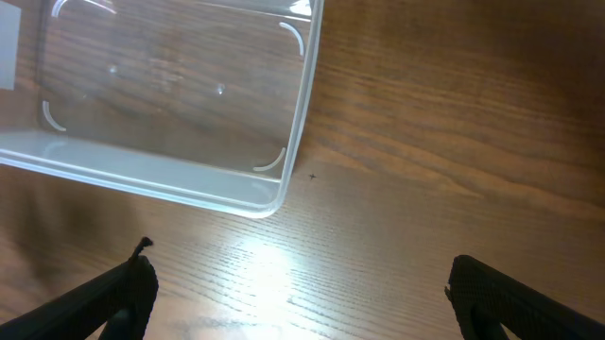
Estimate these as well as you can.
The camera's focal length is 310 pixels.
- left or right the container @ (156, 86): Left
